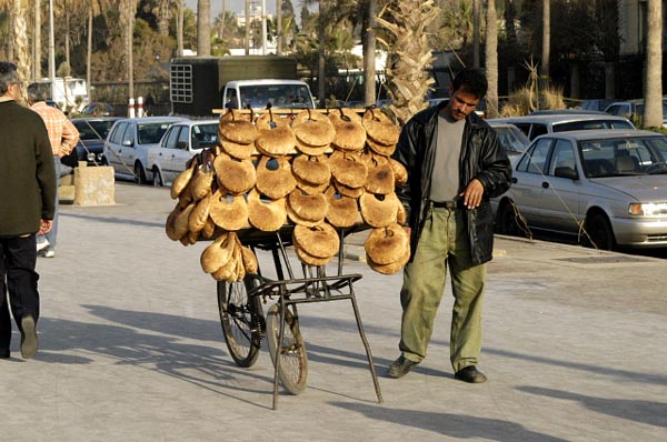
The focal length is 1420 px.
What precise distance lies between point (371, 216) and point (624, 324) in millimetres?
3605

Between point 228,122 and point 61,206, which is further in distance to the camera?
point 61,206

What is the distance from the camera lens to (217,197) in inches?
312

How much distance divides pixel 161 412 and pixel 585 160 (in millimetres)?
10933

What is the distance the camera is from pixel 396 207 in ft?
27.1

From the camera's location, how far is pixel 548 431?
740 cm

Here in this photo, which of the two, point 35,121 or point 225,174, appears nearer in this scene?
point 225,174

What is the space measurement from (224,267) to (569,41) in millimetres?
50760

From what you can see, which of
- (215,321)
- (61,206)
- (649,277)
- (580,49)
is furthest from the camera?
(580,49)

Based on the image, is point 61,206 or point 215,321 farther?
point 61,206

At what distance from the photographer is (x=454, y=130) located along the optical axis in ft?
28.5

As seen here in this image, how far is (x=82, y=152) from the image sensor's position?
36.6 meters

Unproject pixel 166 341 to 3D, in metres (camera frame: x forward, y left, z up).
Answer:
(10.44, 1.23, -0.89)

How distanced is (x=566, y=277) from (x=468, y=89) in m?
5.84

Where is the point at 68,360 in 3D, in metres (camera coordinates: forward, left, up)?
(9.67, 1.81, -0.95)

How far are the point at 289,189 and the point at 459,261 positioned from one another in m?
1.35

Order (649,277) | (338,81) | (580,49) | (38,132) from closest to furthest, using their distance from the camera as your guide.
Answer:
(38,132), (649,277), (580,49), (338,81)

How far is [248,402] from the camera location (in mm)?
8211

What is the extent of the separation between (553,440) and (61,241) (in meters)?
11.5

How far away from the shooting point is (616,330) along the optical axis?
425 inches

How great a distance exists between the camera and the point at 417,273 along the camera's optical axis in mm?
8742

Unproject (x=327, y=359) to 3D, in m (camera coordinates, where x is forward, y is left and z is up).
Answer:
(9.61, 0.04, -0.94)

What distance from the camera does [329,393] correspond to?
8414mm
